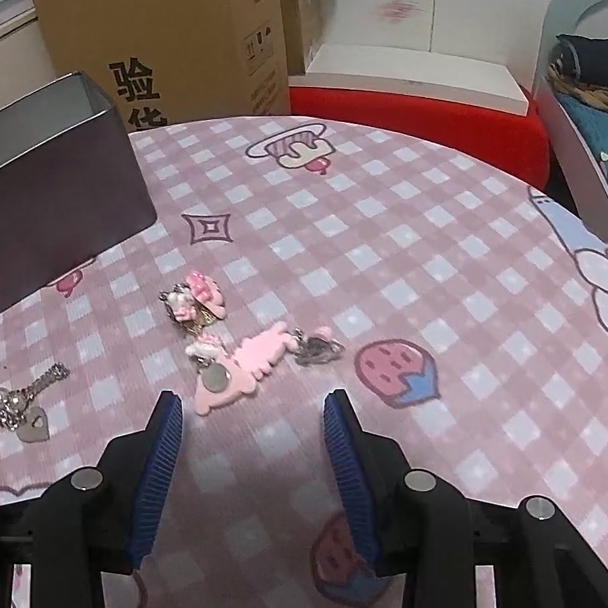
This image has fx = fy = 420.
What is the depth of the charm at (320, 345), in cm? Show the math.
True size ≈ 1.6 cm
Edge pixels: (298, 348), (341, 344)
Size in pixels = √((341 − 298)² + (348 − 344)²) = 43 px
Depth = focal length × true size / size in pixels = 420 × 1.6 / 43 = 15.6 cm
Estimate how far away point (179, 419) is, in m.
0.122
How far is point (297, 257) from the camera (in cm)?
18.2
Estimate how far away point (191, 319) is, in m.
0.162
